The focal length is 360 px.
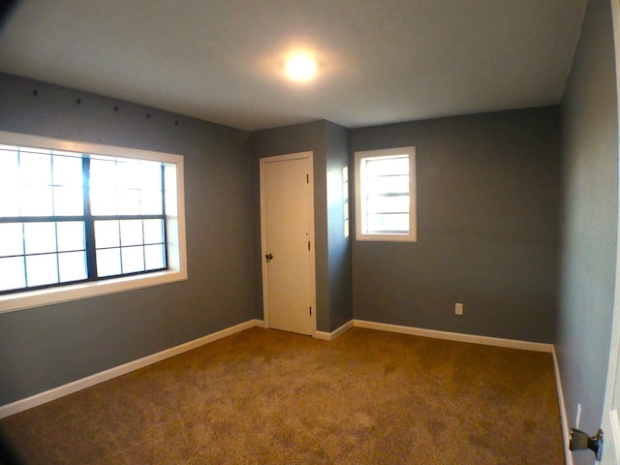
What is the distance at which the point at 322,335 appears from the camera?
13.3 ft

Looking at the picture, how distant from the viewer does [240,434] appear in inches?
90.6

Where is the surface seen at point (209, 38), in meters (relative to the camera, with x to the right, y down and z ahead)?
(-0.58, -1.12, 2.07)

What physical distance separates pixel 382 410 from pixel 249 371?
126cm

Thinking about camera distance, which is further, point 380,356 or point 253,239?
point 253,239

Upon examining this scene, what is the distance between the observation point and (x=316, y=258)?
4051 millimetres

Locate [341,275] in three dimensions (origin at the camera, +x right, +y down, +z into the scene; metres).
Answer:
(0.37, 0.51, 4.27)

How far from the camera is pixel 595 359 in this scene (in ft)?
4.72

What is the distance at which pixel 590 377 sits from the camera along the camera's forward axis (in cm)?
151

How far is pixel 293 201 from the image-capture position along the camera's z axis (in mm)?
4176

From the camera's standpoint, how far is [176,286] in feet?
12.0

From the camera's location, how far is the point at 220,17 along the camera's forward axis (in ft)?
6.11

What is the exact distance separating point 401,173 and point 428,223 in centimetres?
66

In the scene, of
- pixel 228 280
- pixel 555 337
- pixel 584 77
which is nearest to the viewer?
pixel 584 77

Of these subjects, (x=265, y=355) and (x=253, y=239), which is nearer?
(x=265, y=355)

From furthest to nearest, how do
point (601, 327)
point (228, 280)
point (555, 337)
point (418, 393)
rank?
point (228, 280) → point (555, 337) → point (418, 393) → point (601, 327)

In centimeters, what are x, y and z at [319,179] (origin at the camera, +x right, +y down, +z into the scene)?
(10, -58, 397)

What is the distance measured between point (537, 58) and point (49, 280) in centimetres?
396

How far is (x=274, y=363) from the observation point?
340 cm

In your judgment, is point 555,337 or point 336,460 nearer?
point 336,460

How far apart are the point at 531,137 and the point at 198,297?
3.77 metres

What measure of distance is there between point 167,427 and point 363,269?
2725 millimetres

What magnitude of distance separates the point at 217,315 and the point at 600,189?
3.63m
